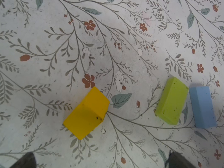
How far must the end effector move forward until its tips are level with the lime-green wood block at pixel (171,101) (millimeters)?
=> 107mm.
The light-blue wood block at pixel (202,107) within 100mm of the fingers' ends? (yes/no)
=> No.
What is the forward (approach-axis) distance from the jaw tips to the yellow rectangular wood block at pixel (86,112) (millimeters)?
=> 60mm.
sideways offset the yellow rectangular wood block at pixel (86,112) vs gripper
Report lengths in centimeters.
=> Left: 1.8cm.
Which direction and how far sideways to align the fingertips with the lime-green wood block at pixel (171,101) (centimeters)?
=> Right: 10.0cm.
